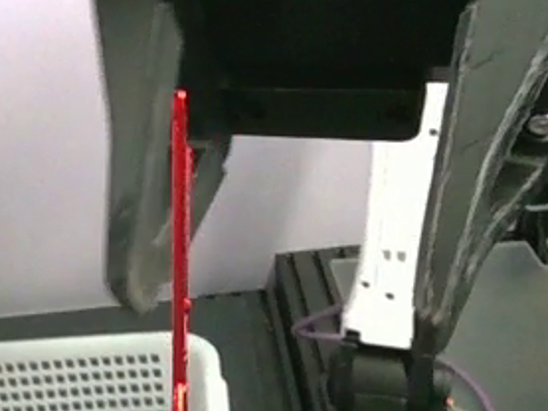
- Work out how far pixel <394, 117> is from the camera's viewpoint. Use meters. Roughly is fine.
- 0.21 meters.
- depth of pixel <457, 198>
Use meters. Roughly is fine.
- The depth is 0.14 meters.
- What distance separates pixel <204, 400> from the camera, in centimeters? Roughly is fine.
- About 59 centimeters from the camera.
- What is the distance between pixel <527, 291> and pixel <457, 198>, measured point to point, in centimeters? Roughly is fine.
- ~76 centimeters
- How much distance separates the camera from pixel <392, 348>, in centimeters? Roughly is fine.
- Close to 56 centimeters.
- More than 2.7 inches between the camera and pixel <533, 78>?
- Yes.
